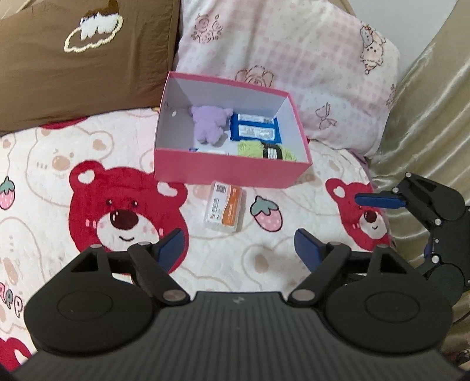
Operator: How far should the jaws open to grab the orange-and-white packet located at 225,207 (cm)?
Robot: 5.9 cm
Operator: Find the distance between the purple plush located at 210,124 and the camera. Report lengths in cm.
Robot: 45.9 cm
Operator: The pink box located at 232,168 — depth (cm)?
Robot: 38.4 cm
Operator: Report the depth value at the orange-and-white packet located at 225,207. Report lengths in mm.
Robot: 390 mm
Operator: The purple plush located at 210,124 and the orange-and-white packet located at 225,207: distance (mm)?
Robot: 184 mm
